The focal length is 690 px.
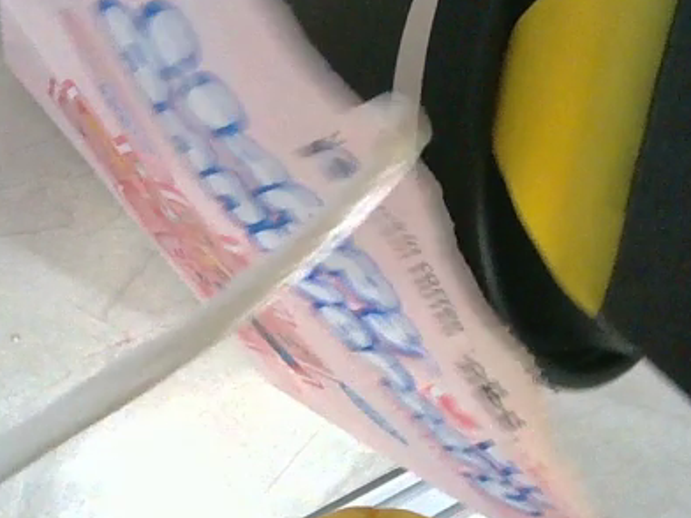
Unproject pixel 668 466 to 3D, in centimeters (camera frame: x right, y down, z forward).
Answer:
(25.1, 16.1, 52.0)

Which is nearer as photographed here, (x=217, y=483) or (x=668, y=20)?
(x=668, y=20)

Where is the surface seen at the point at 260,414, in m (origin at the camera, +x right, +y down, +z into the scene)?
(-0.050, 0.092, 0.406)

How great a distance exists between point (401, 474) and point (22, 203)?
0.276 metres

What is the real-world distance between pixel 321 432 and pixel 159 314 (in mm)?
124

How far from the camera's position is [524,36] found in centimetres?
8.4

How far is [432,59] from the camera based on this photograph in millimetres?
96

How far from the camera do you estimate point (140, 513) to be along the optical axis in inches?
15.39

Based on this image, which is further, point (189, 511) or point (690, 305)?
point (189, 511)

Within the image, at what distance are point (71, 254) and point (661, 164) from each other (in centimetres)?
34.2

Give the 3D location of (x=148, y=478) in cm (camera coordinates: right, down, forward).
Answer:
(-11.1, 12.4, 38.9)

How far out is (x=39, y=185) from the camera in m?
0.346

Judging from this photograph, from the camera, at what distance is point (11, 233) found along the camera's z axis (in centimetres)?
34.5

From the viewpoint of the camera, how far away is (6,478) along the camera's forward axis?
0.359 meters

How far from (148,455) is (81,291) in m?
0.100

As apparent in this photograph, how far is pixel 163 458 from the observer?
39.0cm

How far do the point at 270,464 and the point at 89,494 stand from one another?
0.335 ft

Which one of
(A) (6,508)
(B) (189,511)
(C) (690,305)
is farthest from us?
(B) (189,511)

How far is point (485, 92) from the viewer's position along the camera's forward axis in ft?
0.296

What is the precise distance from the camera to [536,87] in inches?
3.17

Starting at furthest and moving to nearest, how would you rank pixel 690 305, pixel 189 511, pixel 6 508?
1. pixel 189 511
2. pixel 6 508
3. pixel 690 305

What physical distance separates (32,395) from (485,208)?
0.330m
